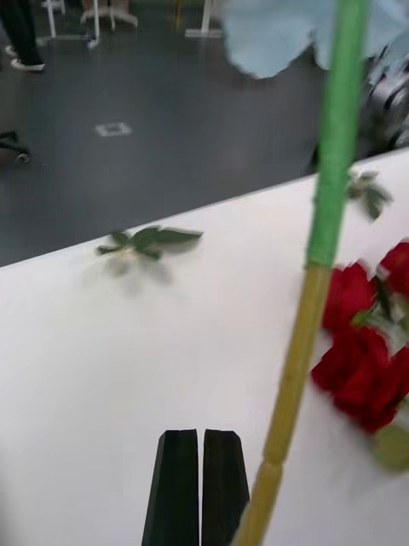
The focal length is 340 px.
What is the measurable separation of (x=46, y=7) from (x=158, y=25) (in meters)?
1.51

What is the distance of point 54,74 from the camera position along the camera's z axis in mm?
2833

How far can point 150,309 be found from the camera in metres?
0.38

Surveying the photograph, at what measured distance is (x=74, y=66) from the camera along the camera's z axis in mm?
3036

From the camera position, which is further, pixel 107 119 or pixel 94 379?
pixel 107 119

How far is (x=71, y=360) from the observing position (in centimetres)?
32.5

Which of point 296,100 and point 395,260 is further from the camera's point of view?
point 296,100

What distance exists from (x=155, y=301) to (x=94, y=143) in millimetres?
2047

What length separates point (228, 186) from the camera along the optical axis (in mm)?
2044

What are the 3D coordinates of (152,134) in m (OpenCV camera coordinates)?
(-0.356, -0.977, 2.343)

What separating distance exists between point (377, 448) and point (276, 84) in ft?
13.06

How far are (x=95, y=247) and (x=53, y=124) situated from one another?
2211mm

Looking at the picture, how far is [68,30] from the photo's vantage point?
3.77 meters

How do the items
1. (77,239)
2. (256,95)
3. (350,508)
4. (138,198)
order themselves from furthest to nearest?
(256,95) > (138,198) > (77,239) > (350,508)

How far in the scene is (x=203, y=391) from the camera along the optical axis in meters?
0.32

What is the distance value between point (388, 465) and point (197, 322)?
221 millimetres

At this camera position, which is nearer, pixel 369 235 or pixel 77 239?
pixel 369 235

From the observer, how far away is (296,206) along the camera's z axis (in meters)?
0.57

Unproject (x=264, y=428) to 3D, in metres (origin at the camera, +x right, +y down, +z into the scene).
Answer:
(0.057, 0.143, 0.306)

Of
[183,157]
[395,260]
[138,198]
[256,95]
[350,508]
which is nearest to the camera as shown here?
[350,508]

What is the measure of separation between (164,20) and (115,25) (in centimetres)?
97.0

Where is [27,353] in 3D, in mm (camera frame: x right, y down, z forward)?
(-170, 78, 323)

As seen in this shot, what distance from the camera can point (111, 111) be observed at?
249.9 centimetres
